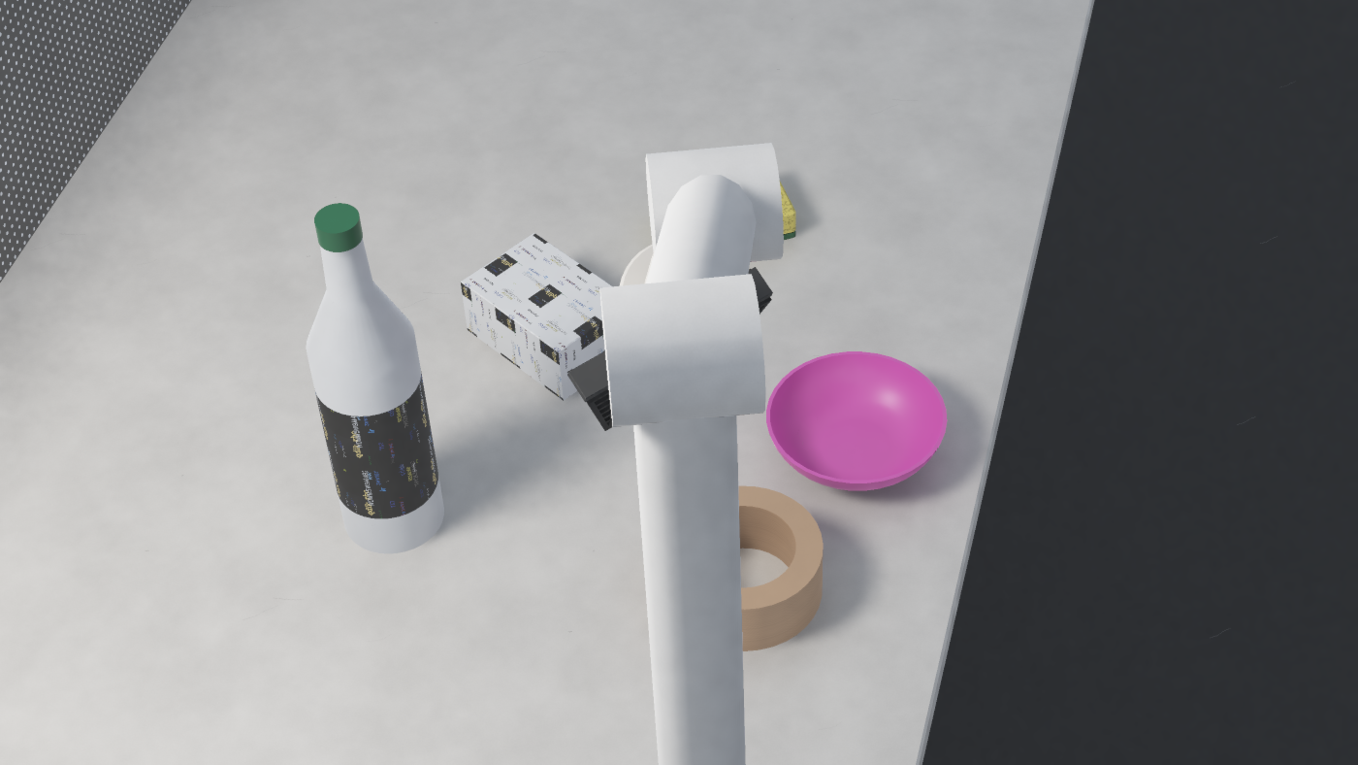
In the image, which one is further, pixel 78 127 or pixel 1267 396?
pixel 1267 396

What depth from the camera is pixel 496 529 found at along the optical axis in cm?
169.2

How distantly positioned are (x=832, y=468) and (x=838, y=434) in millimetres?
36

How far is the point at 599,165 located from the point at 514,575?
1.518 ft

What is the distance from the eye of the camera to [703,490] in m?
0.96

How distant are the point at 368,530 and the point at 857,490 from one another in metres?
0.36

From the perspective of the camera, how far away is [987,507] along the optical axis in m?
2.65

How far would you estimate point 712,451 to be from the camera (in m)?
0.94

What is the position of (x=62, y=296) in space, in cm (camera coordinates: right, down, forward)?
(-51.6, -7.2, 188.6)

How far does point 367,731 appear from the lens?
1.57 meters

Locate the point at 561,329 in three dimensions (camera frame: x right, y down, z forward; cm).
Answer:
(-9.2, -4.1, 175.9)

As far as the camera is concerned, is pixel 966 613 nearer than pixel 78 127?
No

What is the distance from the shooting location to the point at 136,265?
1.91 metres

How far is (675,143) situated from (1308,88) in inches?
58.28

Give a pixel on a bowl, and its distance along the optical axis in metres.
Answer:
[856, 420], 1.751 metres

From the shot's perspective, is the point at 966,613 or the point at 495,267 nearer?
the point at 495,267

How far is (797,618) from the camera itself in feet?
5.25

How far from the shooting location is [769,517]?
5.372 ft

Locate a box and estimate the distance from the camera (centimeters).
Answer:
[537, 312], 177.3 centimeters
